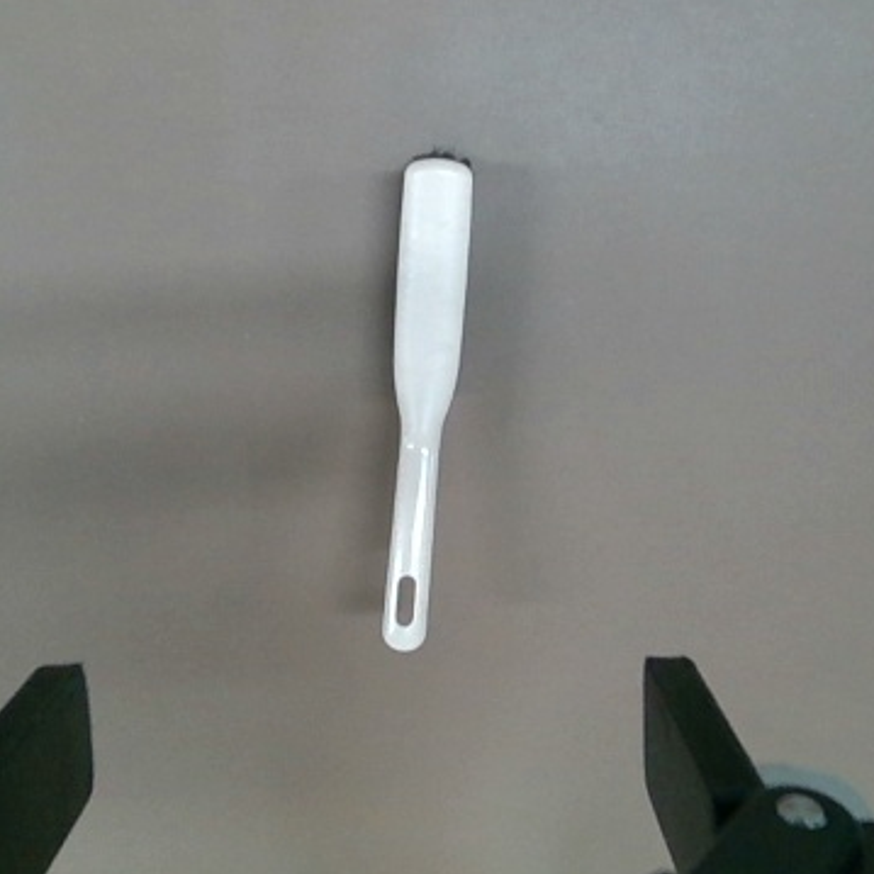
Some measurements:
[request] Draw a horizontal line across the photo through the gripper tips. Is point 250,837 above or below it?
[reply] Below
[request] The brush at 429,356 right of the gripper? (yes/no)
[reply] Yes
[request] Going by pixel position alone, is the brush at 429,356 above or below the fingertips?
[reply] Above
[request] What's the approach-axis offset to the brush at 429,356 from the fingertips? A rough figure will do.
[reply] 37 centimetres
